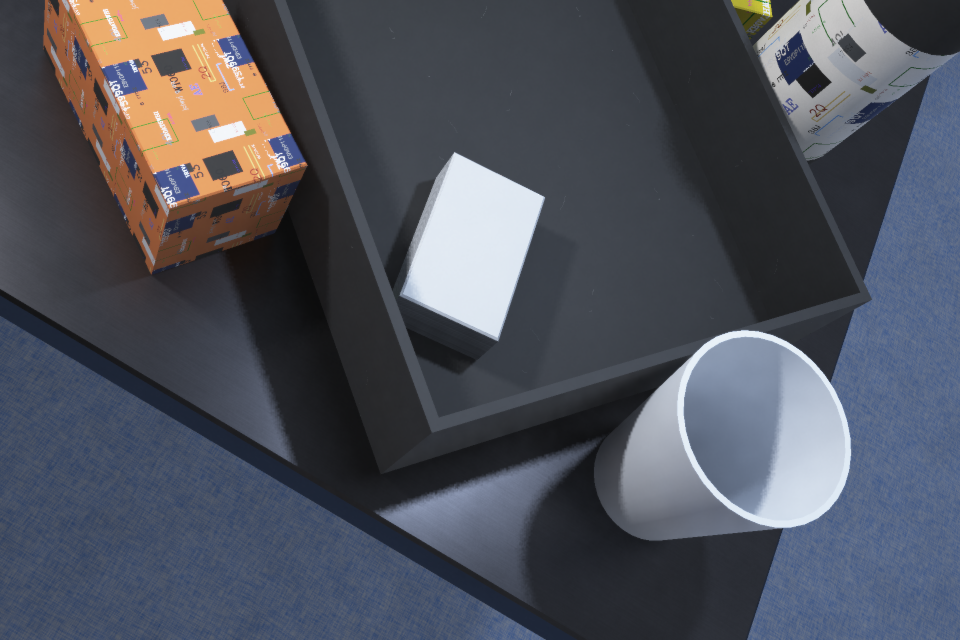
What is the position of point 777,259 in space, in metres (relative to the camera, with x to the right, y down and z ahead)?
(0.168, -0.034, 0.629)

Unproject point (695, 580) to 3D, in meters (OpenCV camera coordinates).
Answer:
(0.110, 0.133, 0.571)

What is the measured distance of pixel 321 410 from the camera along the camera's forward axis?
20.88 inches

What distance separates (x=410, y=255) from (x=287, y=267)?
6.1 centimetres

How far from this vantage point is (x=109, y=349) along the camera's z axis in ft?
1.653

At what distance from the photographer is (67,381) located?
1229 mm

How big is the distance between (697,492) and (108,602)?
86.8cm

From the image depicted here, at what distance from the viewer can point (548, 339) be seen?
1.924 ft

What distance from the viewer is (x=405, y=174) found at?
59.0 centimetres

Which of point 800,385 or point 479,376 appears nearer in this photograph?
point 800,385

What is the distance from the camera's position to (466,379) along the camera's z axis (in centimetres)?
56.1

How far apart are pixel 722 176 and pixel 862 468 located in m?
1.059

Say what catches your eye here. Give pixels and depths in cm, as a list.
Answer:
- cup [738, 440]: 56.2 cm
- block [466, 257]: 55.0 cm

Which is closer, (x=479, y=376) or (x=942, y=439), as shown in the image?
(x=479, y=376)

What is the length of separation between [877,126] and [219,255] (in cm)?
45.0

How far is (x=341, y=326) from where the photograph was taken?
53.1 cm

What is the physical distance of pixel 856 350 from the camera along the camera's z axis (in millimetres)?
1662

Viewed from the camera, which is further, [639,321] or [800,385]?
[639,321]
